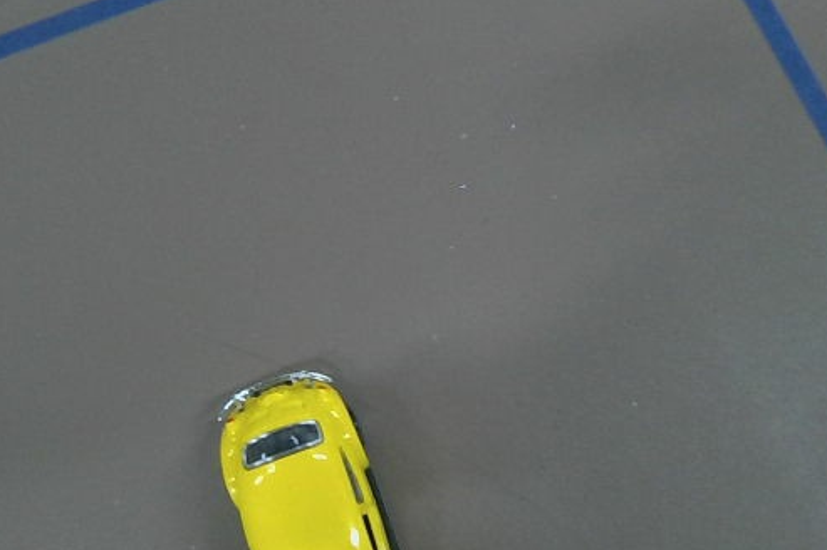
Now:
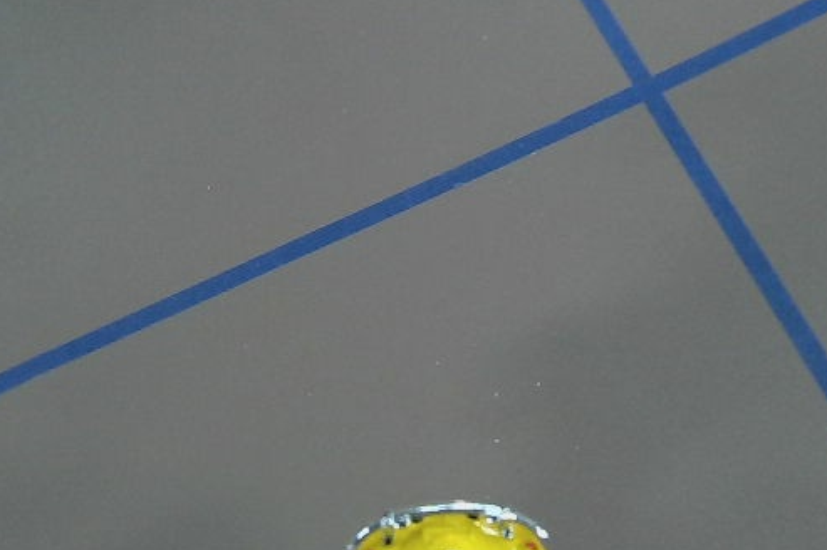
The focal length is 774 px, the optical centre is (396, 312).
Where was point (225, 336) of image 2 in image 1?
[137, 63]
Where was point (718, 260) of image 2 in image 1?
[710, 3]
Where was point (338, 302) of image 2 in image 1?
[274, 31]
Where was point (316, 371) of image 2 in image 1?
[245, 107]
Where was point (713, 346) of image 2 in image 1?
[700, 95]
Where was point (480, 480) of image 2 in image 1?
[433, 231]
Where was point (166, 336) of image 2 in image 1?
[65, 60]
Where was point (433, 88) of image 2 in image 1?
out of view
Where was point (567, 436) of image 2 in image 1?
[534, 187]
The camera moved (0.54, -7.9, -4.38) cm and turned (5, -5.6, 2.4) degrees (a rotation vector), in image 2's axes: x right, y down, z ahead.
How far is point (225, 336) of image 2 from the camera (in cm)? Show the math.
In image 1: (137, 63)
Lens distortion: small
With the camera's turn undone = (137, 63) rotated by (-5, 5.6, -2.4) degrees = (215, 150)
Parallax in y = 150 - 336 = -186 px
Pixels from centre = 150 - 312 = -162 px
Depth = (focal length × move down - pixels from centre × move ahead) / parallax = (774 × (-7.9) - (-162) × (-4.38)) / (-186) = (-6114.6 - 709.56) / (-186) = -6824.16 / (-186) = 36.7 cm
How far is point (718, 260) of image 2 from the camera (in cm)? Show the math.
In image 1: (710, 3)
Lens distortion: small
With the camera's turn undone = (710, 3) rotated by (-5, 5.6, -2.4) degrees = (778, 53)
Parallax in y = 53 - 260 = -207 px
Pixels from centre = 53 - 312 = -259 px
Depth = (focal length × move down - pixels from centre × move ahead) / parallax = (774 × (-7.9) - (-259) × (-4.38)) / (-207) = (-6114.6 - 1134.42) / (-207) = -7249.02 / (-207) = 35.0 cm
